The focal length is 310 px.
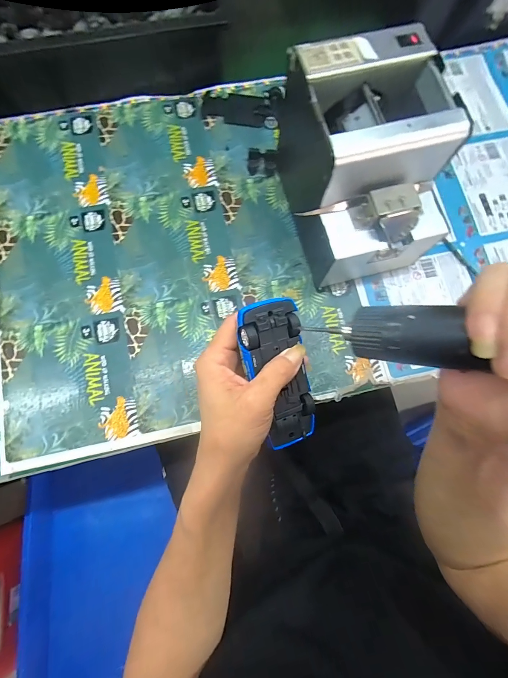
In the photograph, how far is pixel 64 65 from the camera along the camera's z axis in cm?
38.6

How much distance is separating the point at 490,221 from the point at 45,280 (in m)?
0.566

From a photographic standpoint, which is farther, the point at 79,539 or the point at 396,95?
the point at 79,539

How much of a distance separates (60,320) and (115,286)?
7.2cm

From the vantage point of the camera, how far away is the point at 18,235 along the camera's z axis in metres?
0.384

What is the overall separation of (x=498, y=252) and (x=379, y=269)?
0.519 feet

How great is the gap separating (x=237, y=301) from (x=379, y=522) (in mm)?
339

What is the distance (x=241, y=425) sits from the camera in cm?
22.7

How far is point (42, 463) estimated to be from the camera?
0.330 meters

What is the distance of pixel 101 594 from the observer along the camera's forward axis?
753 mm

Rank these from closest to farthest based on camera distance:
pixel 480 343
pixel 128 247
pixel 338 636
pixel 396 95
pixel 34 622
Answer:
pixel 480 343 → pixel 338 636 → pixel 396 95 → pixel 128 247 → pixel 34 622

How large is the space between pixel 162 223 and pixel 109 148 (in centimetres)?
13.4

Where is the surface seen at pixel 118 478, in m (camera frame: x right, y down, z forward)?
(-0.316, 0.325, 0.726)

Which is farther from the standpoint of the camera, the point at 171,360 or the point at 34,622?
the point at 34,622

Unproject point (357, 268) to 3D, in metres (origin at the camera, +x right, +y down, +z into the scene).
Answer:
(0.127, -0.087, 0.383)

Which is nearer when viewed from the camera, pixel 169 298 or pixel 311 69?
pixel 311 69

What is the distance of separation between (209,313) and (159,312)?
0.194 feet

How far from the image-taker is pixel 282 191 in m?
0.407

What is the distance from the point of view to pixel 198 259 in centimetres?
38.4

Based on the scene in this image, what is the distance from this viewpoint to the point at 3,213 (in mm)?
389

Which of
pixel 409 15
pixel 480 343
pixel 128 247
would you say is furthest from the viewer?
pixel 409 15

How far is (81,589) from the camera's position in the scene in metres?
0.750

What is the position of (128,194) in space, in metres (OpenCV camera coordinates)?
(-0.162, -0.187, 0.402)
